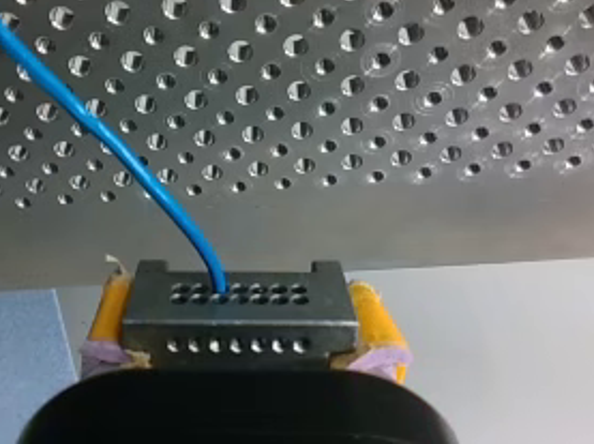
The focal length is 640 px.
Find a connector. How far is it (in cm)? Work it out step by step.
Location: (204, 337)
Endpoints: (123, 314), (357, 314)
Size in the image = 357 - 123 = 234 px
Real size: about 4.1 cm
Depth = focal length * real size / size in the image = 640 * 4.1 / 234 = 11.2 cm
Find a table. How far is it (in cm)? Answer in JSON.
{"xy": [543, 342], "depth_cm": 59.4}
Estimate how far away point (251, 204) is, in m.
0.296
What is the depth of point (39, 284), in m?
0.347
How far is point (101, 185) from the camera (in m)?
0.289
